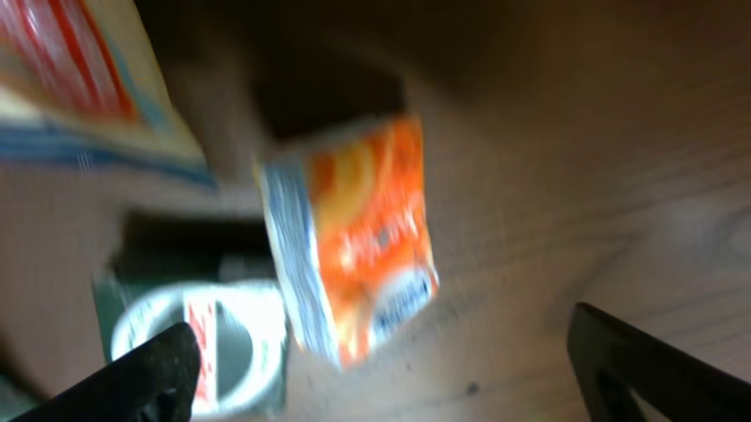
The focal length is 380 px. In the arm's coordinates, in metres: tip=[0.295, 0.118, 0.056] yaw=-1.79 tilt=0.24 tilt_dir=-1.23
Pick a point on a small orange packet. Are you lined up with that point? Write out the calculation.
Small orange packet: pixel (351, 235)
Going straight down, the gripper lands at: (354, 291)
Offset right in the image ≈ -0.001 m
Offset up in the image ≈ 0.019 m
Image right, in the arm's axes = (cos(yaw), sin(yaw)) = (cos(-1.79), sin(-1.79)) = (-0.217, -0.976)
Image up, in the arm's axes = (-sin(yaw), cos(yaw)) = (0.976, -0.217)
Move = offset right × image right + offset up × image up = -0.001 × (-0.217, -0.976) + 0.019 × (0.976, -0.217) = (0.019, -0.003) m
New position = tip + move = (0.295, 0.118) + (0.019, -0.003) = (0.314, 0.115) m
Length of the move = √(0.019² + (-0.003)²) = 0.019 m
Lined up (within 0.02 m)? 0.019 < 0.02, so yes
